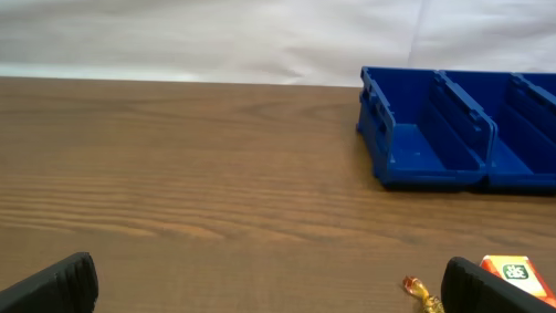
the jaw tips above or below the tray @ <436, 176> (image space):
below
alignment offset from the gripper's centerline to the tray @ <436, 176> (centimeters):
16 right; 11 down
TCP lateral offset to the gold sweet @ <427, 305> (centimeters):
11 right
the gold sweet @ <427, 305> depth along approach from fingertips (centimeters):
11
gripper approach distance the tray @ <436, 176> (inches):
10
